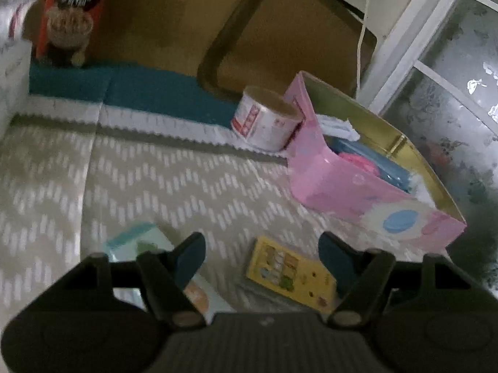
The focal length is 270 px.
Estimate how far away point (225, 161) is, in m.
0.284
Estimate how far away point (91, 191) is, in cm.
17.3
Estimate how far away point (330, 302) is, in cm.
20.3
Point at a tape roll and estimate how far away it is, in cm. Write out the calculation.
Position in the image: (265, 120)
Endpoints: (239, 103), (290, 136)
Apparent size = sqrt((290 - 239)^2 + (136 - 103)^2) = 61 px
Physical size: about 7.6 cm
Depth = focal length * physical size / apparent size = 270 * 7.6 / 61 = 33.6 cm
